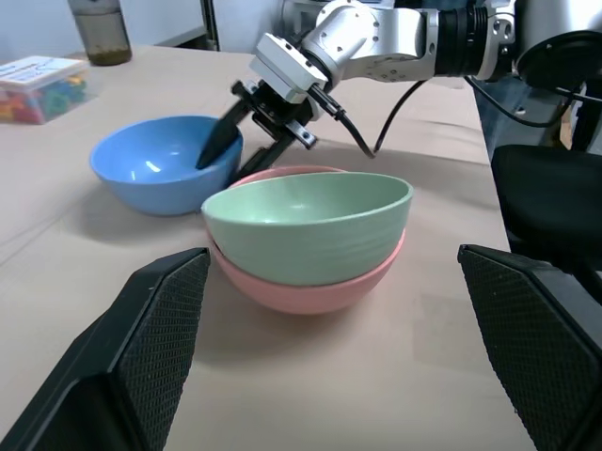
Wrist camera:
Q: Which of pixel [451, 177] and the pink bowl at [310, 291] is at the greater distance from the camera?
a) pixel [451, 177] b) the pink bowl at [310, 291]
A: a
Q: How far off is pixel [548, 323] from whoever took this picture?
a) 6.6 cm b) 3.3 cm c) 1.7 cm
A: a
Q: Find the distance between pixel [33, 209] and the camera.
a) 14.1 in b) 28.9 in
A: a
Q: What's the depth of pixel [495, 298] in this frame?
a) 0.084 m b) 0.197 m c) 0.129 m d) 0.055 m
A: a
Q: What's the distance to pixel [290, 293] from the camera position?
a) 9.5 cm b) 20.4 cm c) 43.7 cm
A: b
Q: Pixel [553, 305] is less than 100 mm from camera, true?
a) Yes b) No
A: a
